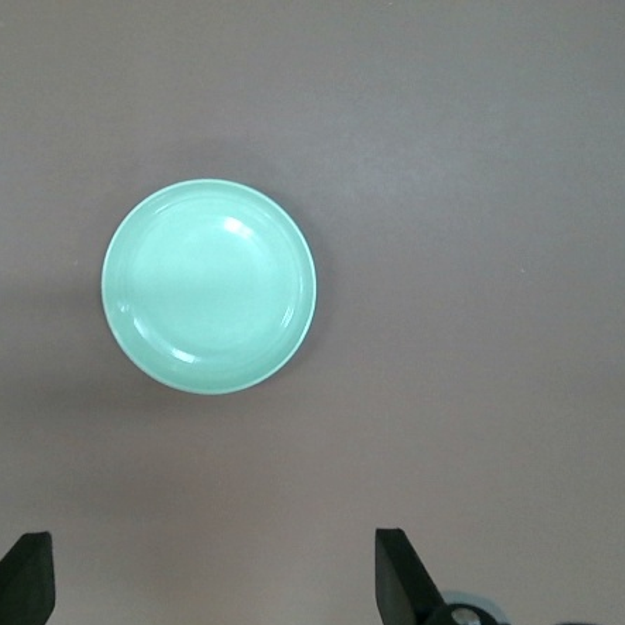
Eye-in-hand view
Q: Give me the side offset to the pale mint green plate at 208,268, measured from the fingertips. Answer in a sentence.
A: The lateral move that lines the hand up with the pale mint green plate at 208,268 is 2.5 cm to the left.
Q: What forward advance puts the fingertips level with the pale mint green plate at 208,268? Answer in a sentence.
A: Moving straight along its axis, the tool tip reaches the level of the pale mint green plate at 208,268 after 36.5 cm.
